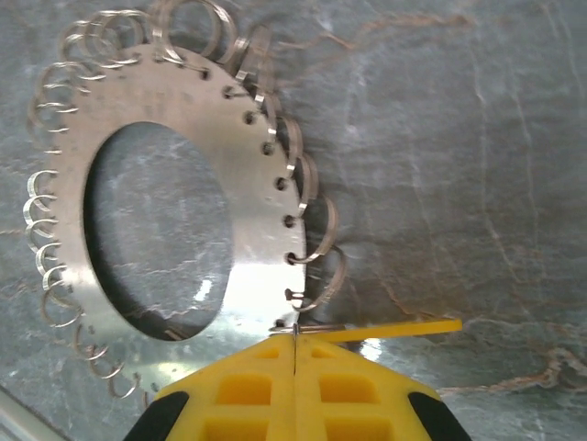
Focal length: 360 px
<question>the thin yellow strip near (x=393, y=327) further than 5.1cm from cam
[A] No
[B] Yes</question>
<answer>B</answer>
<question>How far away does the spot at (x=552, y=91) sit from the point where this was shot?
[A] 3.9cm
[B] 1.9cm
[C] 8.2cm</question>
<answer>C</answer>
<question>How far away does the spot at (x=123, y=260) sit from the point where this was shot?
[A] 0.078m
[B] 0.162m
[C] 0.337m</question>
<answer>B</answer>
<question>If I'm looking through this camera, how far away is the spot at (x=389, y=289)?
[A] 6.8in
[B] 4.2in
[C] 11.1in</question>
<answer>B</answer>
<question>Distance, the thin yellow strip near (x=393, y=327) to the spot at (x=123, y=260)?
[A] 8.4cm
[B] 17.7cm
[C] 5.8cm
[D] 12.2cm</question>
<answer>D</answer>
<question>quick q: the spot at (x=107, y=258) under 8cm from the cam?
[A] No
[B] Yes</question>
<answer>A</answer>
